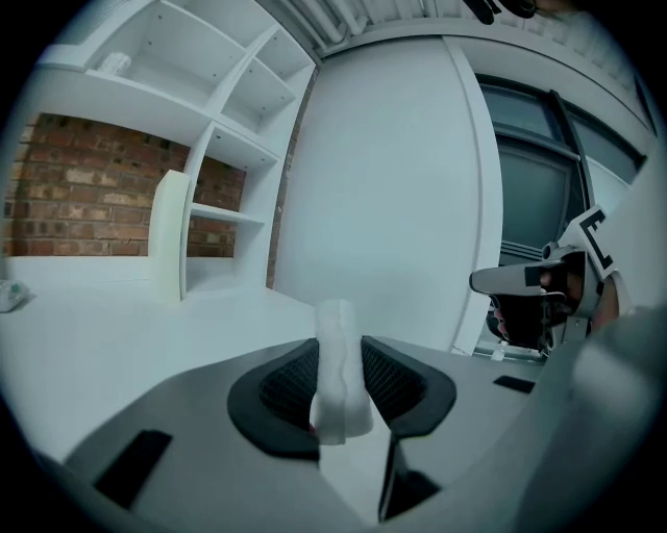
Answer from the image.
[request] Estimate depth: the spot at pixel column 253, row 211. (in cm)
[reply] Approximately 55.5 cm.
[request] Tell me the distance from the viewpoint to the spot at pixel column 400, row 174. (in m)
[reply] Approximately 0.607 m.
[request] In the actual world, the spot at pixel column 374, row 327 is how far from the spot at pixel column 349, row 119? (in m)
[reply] Approximately 1.119 m.
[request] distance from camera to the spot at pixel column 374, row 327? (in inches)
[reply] Approximately 26.7 in.
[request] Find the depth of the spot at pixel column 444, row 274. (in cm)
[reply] Approximately 54.6 cm.
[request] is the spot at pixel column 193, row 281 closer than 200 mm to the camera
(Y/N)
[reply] N.
